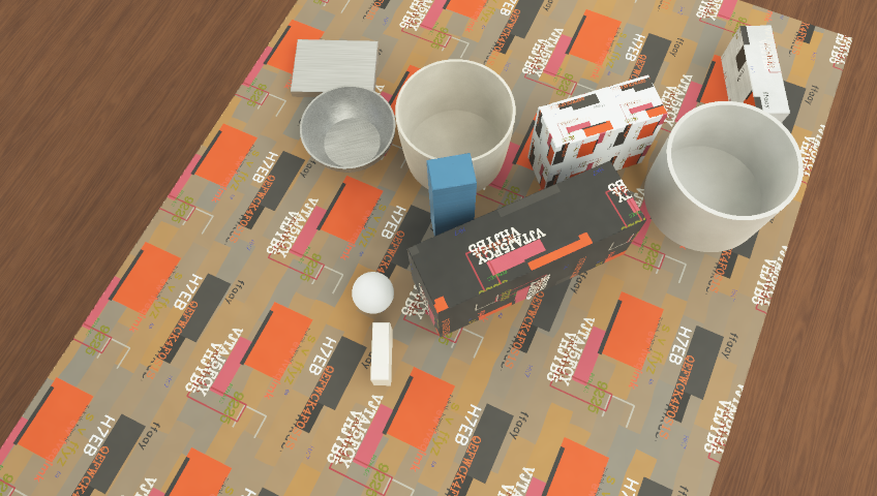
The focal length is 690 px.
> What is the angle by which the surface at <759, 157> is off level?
Around 89 degrees
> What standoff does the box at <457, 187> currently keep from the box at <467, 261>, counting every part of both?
Around 1.4 cm
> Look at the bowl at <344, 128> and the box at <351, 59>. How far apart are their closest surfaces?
Around 1.6 cm
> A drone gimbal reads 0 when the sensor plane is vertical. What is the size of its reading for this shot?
Around 69 degrees
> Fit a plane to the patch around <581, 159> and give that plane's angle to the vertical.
Around 0 degrees
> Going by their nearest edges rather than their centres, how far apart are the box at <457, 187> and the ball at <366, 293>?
Around 6.3 cm
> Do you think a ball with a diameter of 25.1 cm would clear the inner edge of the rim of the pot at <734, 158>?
No
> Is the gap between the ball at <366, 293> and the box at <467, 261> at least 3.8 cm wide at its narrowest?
No
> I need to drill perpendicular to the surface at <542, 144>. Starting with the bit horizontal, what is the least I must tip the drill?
Around 0 degrees
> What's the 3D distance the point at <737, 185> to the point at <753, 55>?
Around 13.6 cm
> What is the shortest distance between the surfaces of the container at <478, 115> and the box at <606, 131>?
Around 2.0 cm
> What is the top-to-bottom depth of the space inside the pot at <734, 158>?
Around 7.9 cm
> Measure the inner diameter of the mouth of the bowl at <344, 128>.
Around 9.6 cm
